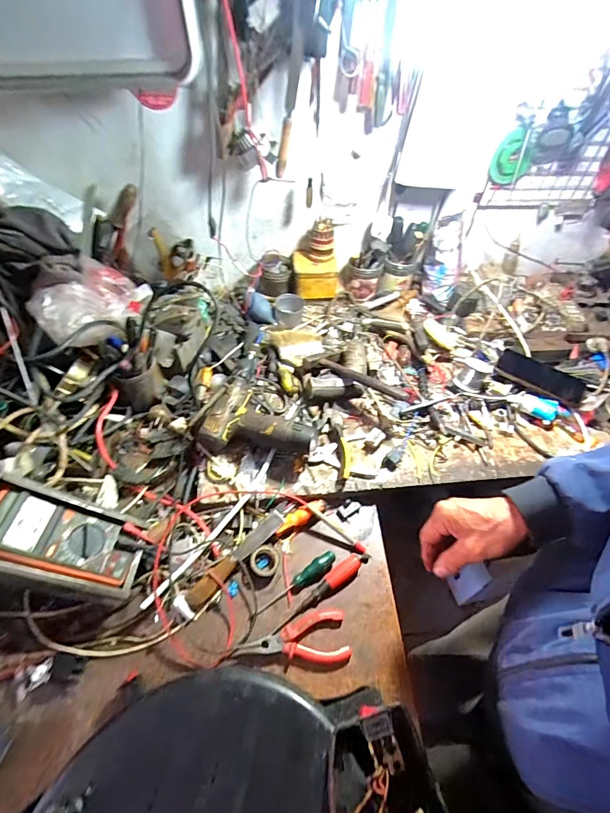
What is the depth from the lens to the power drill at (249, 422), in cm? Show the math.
Opposite edges: (196, 429), (316, 430)
Physical size parallel to the image plane ≈ 20.3 cm
Size in the image = √((316 − 196)² + (430 − 429)²) = 120 px
Focal length ≈ 380 px
Depth = focal length × physical size ÷ size in the image = 380 × 20.3 ÷ 120 = 64.3 cm
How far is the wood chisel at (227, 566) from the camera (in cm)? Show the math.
Opposite edges: (284, 502), (177, 616)
Physical size parallel to the image plane ≈ 22.4 cm
Size in the image = √((284 − 177)² + (616 − 502)²) = 156 px
Depth = focal length × physical size ÷ size in the image = 380 × 22.4 ÷ 156 = 54.6 cm
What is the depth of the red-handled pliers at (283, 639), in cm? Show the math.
Opposite edges: (234, 649), (349, 661)
Physical size parallel to the image plane ≈ 15.2 cm
Size in the image = √((349 − 234)² + (661 − 649)²) = 116 px
Depth = focal length × physical size ÷ size in the image = 380 × 15.2 ÷ 116 = 49.8 cm
